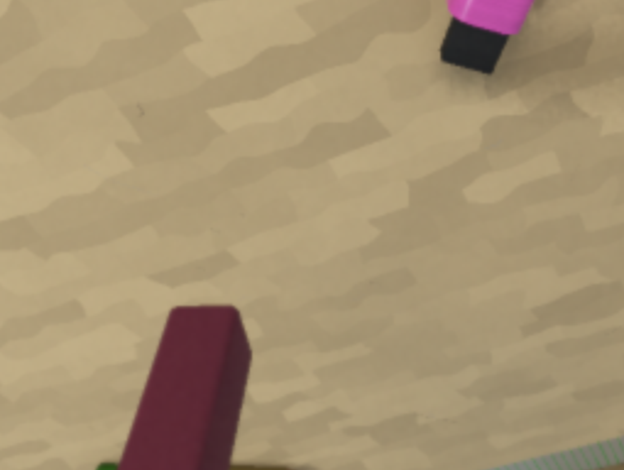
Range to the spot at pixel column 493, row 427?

About 37.2 centimetres.

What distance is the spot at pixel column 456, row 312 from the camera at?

About 30.5 centimetres.

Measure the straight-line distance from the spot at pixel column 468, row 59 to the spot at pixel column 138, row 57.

About 10.7 centimetres.

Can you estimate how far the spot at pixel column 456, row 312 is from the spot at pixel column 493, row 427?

About 10.4 centimetres.

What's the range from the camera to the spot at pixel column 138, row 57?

About 22.4 centimetres.

